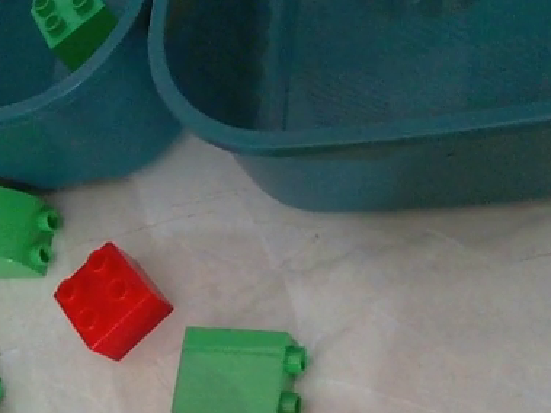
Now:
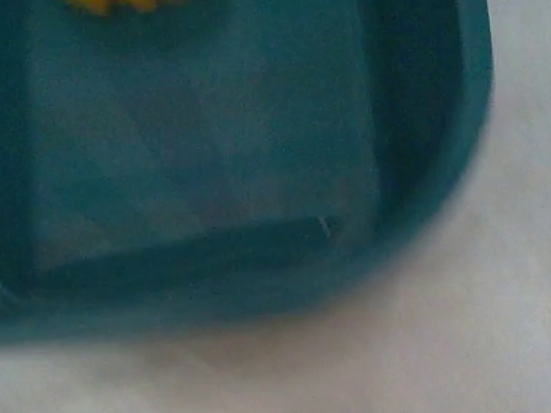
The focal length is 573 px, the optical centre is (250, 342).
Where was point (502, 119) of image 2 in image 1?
out of view
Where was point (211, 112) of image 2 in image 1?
[484, 40]
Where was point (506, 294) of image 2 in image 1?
out of view
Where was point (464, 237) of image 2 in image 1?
out of view
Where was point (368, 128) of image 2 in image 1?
out of view
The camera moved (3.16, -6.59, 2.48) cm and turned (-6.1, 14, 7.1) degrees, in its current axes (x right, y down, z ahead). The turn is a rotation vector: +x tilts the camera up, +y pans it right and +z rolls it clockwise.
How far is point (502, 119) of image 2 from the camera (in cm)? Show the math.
In image 1: out of view, so can't triangulate
Estimated depth ≈ 17.2 cm
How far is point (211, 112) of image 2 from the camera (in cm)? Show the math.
In image 1: (484, 40)
Lens distortion: small
With the camera's turn undone = (484, 40) rotated by (6.1, -14, -7.1) degrees = (301, -40)
Parallax in y = -40 − 112 = -152 px
Pixels from centre = -40 − 342 = -382 px
Depth = (focal length × move down − pixels from centre × move ahead) / parallax = (573 × (-6.59) − (-382) × 2.48) / (-152) = (-3776.07 − (-947.36)) / (-152) = -2828.71 / (-152) = 18.6 cm
